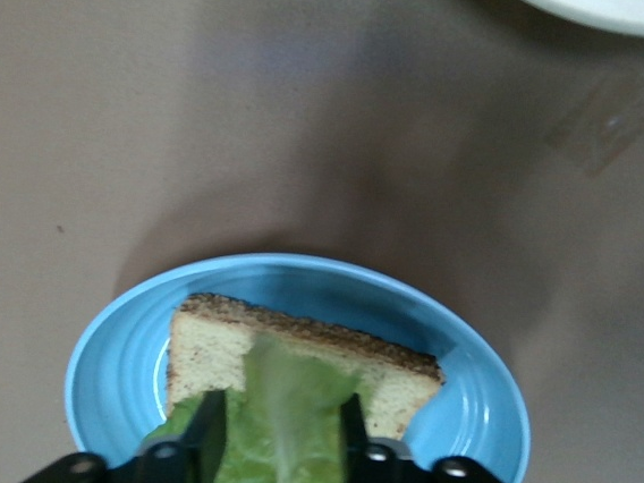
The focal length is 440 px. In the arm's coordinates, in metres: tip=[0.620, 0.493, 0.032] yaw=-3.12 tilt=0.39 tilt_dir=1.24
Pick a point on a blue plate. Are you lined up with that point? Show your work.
Blue plate: at (475, 420)
Spot straight below the gripper: (284, 417)
Error right in the image ≈ 0.077 m
Error up in the image ≈ -0.019 m
Image right, in the arm's axes = (cos(yaw), sin(yaw)) = (cos(-3.12), sin(-3.12)) = (-1.000, -0.022)
Image up, in the arm's axes = (-sin(yaw), cos(yaw)) = (0.022, -1.000)
Move = error right × image right + error up × image up = 0.077 × (-1.000, -0.022) + (-0.019) × (0.022, -1.000) = (-0.077, 0.017) m
New position = tip + move = (0.620, 0.493) + (-0.077, 0.017) = (0.543, 0.510) m
Length of the move = √((-0.077)² + 0.017²) = 0.079 m
Lined up (within 0.02 m)? 0.079 ≥ 0.02, so no
